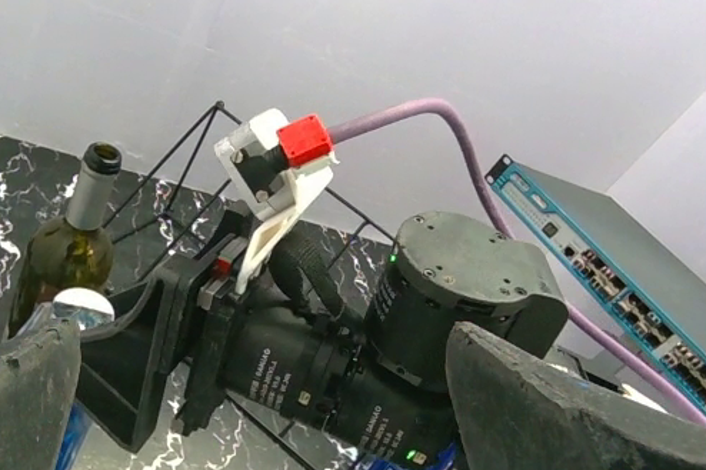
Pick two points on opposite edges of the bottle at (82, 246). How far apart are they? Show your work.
True span ~ 6.6 cm
Opposite edges: (35, 233), (112, 254)
Span in pixels = sqrt((112 - 35)**2 + (254 - 233)**2) = 80 px
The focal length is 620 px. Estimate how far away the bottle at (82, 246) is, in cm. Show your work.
Distance from the camera = focal length * true span / span in pixels = 620 * 6.6 / 80 = 51.1 cm
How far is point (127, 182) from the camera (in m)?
0.957
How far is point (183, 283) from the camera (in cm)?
26.0
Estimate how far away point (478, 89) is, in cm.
97.2
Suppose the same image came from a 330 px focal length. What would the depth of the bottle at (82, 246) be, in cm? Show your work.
Distance from the camera = focal length * true span / span in pixels = 330 * 6.6 / 80 = 27.2 cm
